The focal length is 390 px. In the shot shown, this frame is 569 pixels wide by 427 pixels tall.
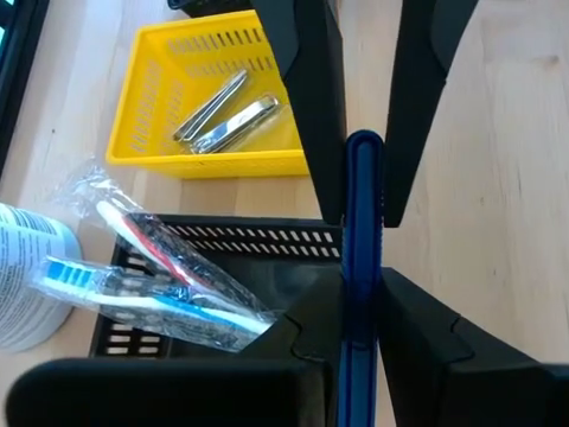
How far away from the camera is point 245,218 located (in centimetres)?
22.7

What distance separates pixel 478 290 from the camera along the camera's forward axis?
0.223m

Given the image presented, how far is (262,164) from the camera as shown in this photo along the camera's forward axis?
0.829 ft

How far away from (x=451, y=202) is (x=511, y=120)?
7.1 centimetres

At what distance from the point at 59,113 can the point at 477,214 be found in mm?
379

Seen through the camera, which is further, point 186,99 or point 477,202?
point 186,99

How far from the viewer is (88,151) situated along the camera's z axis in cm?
35.8

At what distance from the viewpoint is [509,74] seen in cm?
25.6

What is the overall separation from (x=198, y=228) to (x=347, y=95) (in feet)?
0.492

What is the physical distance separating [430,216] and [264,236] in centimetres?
10.9

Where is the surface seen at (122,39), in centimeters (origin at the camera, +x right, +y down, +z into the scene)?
(-15.6, -16.9, 39.0)

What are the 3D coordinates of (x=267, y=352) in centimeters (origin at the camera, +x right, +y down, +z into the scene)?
(-0.3, 2.2, 6.1)

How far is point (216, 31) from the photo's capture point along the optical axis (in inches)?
11.29

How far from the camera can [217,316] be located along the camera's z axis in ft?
0.734

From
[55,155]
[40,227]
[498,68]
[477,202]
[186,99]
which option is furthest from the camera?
[55,155]

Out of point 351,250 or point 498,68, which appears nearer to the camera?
point 351,250

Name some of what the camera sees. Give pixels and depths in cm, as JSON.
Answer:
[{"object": "dark blue razor", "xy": [362, 248], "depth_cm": 9.4}, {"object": "yellow basket", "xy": [164, 131], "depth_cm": 30.9}, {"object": "black basket", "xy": [235, 237], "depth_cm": 24.7}]

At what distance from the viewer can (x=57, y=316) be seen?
301 mm
